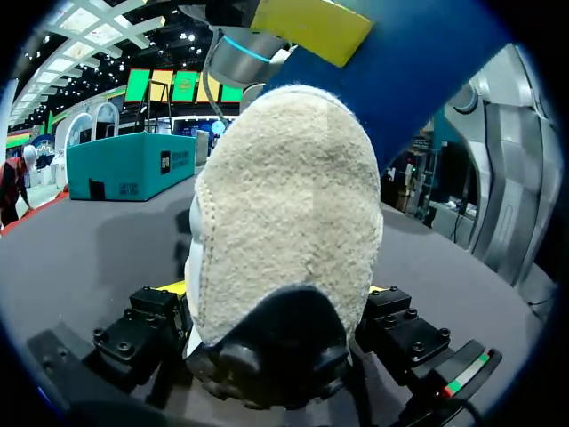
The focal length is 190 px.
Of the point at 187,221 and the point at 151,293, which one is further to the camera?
the point at 187,221

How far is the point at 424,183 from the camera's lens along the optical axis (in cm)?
174.7

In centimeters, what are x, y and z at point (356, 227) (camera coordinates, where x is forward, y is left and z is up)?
(5.2, -2.3, -0.4)

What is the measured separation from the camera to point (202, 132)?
542.8 cm

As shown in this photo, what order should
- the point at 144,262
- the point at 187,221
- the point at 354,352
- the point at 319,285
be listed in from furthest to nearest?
the point at 187,221 > the point at 144,262 > the point at 354,352 > the point at 319,285

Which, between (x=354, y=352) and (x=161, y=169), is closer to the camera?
(x=354, y=352)

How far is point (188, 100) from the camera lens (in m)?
4.91

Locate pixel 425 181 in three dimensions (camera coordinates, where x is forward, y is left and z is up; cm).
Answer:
(172.2, -175.2, 38.3)

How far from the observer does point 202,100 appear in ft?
16.80

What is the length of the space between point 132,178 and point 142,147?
0.07 m

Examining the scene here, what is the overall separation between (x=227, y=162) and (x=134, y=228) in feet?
0.81

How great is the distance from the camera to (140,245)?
0.17 m

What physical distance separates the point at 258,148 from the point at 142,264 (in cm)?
17.1

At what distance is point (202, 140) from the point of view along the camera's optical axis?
562.5 cm

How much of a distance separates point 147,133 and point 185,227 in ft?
0.72

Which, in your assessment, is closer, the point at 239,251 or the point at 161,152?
the point at 239,251

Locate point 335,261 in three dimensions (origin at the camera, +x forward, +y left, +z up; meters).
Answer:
(0.049, -0.016, -0.013)

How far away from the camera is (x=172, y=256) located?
0.546ft

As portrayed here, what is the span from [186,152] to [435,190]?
2150 mm

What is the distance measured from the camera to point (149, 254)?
160mm

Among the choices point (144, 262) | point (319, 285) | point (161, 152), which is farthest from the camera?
point (161, 152)

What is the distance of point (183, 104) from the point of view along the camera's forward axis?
491.2cm

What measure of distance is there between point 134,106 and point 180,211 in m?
6.71
